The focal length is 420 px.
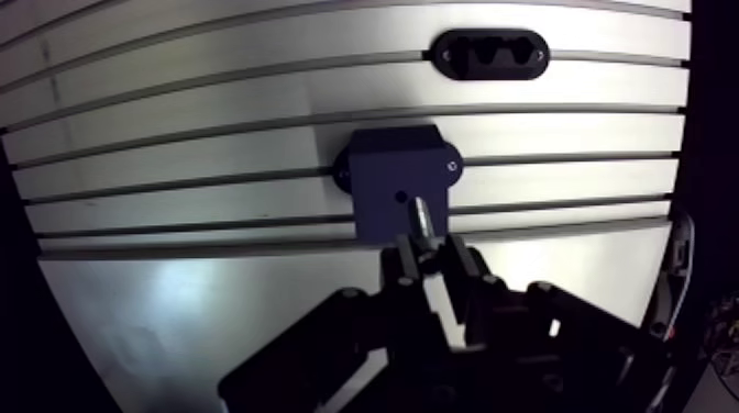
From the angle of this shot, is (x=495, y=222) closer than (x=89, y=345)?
Yes

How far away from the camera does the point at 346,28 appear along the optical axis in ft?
1.087

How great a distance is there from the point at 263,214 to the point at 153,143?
13.7 cm

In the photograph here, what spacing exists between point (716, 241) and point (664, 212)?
0.210m

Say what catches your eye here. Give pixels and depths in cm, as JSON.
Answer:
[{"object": "black holder", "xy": [491, 52], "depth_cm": 31.8}, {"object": "blue block", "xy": [396, 192], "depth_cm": 32.0}]

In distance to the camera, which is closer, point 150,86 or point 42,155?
point 150,86

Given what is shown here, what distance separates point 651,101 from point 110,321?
2.278ft

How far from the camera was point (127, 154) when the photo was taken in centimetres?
39.2

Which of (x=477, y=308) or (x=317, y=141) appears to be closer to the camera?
(x=477, y=308)

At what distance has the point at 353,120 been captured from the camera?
370 mm

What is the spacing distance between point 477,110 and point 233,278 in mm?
302

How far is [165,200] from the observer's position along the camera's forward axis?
0.413 m

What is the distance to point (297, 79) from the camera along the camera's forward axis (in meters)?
0.353

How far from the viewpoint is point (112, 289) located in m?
0.462

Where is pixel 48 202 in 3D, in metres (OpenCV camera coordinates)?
(-0.381, -0.010, 0.427)

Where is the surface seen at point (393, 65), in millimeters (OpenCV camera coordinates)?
(34, -124, 344)

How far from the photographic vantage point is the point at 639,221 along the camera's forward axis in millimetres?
391

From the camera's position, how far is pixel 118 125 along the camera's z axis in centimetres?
37.8
